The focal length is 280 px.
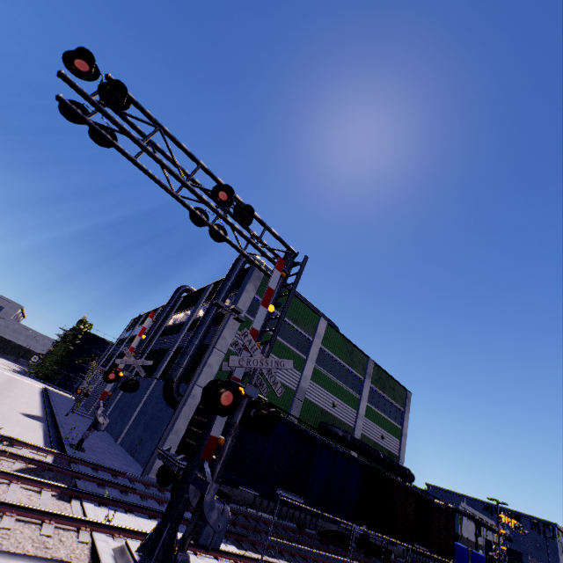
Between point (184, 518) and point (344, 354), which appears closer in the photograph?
point (184, 518)

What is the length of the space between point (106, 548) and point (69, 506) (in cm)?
241

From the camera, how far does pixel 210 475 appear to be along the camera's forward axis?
5.73 metres

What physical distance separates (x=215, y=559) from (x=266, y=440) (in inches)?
238

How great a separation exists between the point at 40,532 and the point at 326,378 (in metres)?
21.4

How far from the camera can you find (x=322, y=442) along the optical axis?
53.2 feet

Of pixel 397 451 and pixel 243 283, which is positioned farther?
pixel 397 451

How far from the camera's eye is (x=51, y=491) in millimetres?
7789

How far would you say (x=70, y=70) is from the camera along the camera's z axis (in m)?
6.23

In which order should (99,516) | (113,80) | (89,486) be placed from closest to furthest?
(113,80)
(99,516)
(89,486)

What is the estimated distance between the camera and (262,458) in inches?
542

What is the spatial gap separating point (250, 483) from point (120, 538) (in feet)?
24.4

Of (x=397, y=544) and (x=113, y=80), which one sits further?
(x=397, y=544)

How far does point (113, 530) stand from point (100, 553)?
3.99 feet

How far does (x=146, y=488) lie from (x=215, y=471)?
931 centimetres

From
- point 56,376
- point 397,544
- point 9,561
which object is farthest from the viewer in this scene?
point 56,376

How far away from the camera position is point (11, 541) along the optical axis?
5.33 metres

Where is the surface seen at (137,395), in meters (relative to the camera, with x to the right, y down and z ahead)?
(-12.47, 9.88, 24.41)

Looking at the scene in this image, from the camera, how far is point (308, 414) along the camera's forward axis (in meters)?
22.8

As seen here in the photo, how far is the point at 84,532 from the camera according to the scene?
6.41m

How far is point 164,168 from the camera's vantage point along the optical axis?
7.62 metres

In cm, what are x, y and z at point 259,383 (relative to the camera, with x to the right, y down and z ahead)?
(-61, 286, 791)

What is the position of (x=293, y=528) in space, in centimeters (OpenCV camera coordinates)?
(71, 1471, 1678)
